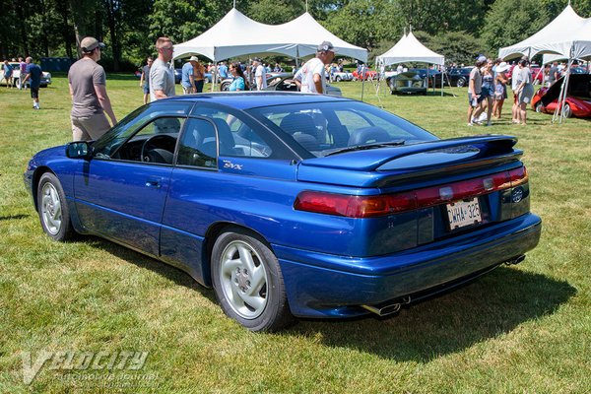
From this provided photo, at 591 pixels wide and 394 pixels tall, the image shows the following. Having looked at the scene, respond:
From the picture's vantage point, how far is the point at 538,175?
845 cm

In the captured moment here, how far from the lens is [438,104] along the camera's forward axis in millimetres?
23562

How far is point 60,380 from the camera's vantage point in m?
2.82

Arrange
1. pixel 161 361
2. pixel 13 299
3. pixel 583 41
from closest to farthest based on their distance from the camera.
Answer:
1. pixel 161 361
2. pixel 13 299
3. pixel 583 41

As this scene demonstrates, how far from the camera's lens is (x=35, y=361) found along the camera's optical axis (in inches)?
119

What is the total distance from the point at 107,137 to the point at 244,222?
79.5 inches

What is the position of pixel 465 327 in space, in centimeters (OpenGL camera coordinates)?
(105, -81, -340)

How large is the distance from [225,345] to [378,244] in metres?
1.13

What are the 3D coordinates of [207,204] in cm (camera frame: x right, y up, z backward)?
(-55, -5, -341)

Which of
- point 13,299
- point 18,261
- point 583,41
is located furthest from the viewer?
point 583,41

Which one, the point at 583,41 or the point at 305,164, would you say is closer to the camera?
the point at 305,164

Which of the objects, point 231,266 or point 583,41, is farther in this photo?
point 583,41

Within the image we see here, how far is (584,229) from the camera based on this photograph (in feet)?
18.1

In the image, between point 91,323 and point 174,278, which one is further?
point 174,278

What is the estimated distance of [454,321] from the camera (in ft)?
11.4

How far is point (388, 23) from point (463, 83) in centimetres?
4141

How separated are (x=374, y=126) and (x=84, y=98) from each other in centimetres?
397

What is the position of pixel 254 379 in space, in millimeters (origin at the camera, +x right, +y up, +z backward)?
(-211, -941, -2830)

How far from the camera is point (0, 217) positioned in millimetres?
5957

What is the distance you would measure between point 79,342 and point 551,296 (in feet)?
10.2

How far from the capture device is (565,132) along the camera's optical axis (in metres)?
13.9

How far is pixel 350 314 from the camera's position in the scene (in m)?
2.92

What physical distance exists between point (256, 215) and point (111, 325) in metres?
1.24
